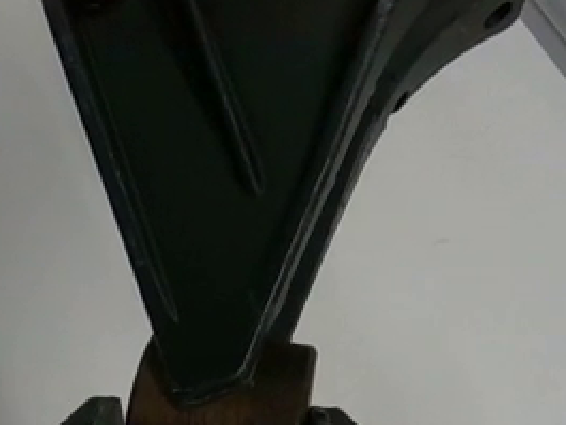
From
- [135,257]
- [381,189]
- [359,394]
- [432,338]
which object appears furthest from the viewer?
[381,189]

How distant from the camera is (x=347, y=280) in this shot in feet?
1.630

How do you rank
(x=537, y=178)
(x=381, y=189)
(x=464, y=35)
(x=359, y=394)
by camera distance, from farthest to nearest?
(x=537, y=178) → (x=381, y=189) → (x=359, y=394) → (x=464, y=35)

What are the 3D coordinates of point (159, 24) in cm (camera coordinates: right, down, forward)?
(-2.2, -3.3, 15.1)

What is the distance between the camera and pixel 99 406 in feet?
0.456

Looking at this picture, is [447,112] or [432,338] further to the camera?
[447,112]

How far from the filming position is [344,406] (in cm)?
44.8

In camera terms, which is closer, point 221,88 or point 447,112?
point 221,88

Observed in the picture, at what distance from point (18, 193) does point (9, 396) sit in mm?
123

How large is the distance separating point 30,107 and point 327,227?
1.274ft

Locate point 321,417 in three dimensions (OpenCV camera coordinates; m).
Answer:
(0.006, 0.034, 0.138)

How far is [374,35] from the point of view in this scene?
147 millimetres

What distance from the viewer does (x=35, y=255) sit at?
450mm

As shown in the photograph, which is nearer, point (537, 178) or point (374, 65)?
point (374, 65)

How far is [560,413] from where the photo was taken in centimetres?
48.3

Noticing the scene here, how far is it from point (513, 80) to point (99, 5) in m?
0.533

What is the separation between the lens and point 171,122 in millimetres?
146

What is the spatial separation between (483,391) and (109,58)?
15.03 inches

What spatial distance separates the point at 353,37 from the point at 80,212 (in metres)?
0.347

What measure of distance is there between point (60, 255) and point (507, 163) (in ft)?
1.014

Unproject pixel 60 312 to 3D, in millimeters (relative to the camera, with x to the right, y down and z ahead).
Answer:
(-117, 53, 434)

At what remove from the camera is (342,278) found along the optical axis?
496 millimetres

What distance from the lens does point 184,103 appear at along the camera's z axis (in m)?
0.147
